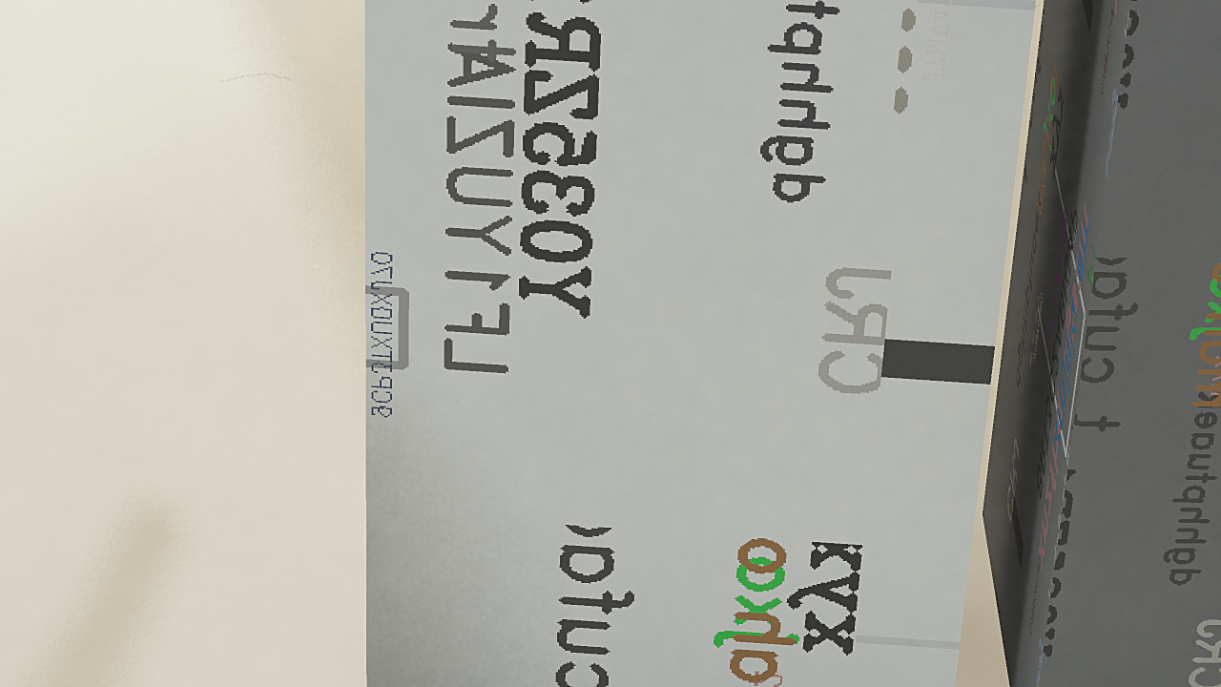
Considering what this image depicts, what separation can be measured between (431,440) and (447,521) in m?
0.016

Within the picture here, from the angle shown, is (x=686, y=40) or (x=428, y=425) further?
(x=428, y=425)

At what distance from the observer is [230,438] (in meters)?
0.709

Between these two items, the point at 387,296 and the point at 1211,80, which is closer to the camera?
the point at 1211,80

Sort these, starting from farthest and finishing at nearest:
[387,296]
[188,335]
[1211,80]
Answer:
1. [188,335]
2. [387,296]
3. [1211,80]

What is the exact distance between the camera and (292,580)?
679mm

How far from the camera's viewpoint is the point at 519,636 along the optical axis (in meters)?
0.640

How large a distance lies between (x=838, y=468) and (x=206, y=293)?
0.563ft

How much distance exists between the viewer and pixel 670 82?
1.881 ft

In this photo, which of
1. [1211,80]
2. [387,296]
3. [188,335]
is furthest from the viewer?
[188,335]

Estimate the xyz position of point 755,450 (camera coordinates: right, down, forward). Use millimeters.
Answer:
(22, 17, 613)

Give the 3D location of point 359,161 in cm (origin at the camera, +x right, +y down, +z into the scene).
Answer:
(-4.9, -3.6, 77.8)

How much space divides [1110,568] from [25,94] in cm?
27.5

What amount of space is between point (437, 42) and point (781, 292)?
0.216ft

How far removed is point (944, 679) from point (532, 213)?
110mm

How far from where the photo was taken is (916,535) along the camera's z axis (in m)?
0.622

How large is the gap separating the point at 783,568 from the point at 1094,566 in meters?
0.049

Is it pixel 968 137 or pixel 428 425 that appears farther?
pixel 428 425

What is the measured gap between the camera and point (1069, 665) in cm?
62.9

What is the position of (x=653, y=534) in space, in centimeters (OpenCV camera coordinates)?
(0.7, 3.0, 62.5)

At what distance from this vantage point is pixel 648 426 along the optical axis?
2.007 ft

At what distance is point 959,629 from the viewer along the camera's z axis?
2.076 ft

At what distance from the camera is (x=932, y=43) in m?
0.566
